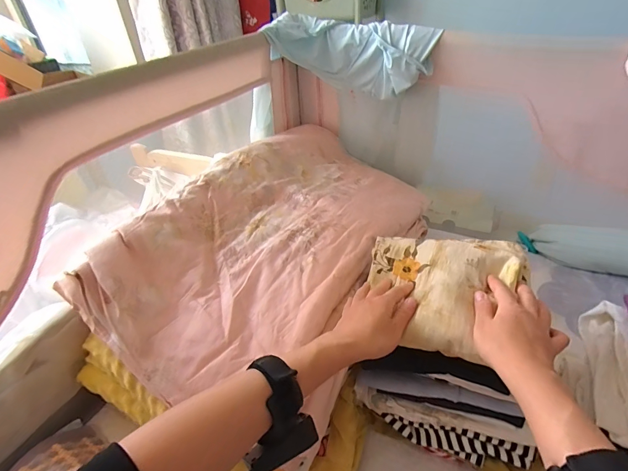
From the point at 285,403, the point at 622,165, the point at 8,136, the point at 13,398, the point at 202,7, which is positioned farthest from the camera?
the point at 202,7

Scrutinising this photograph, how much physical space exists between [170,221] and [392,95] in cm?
58.1

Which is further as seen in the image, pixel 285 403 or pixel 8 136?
pixel 8 136

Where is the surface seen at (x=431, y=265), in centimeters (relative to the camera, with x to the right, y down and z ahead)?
(16.4, 4.1, 48.2)

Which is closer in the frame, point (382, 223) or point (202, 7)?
point (382, 223)

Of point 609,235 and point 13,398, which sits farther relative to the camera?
point 609,235

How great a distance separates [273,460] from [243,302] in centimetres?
25.7

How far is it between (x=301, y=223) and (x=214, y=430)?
444 millimetres

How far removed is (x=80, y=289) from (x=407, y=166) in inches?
31.87

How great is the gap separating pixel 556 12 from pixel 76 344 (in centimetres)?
197.5

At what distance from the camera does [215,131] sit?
140.5 cm

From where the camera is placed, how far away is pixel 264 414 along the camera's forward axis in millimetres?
304

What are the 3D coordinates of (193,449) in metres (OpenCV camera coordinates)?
(-0.088, 0.157, 0.261)

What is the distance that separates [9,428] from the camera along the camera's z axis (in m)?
0.539

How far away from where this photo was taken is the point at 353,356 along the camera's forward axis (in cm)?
36.8

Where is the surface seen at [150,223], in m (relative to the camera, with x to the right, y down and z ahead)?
(-0.284, -0.021, 0.619)

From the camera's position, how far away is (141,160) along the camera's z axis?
1.027 meters

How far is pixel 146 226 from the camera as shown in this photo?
613 millimetres

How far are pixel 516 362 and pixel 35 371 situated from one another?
0.671 metres

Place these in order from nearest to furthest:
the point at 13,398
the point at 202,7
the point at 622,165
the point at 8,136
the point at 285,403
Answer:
the point at 285,403, the point at 8,136, the point at 13,398, the point at 622,165, the point at 202,7

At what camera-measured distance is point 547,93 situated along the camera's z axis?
0.724 m

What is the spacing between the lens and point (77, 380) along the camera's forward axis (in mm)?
596

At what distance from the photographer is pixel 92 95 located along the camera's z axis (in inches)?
20.70
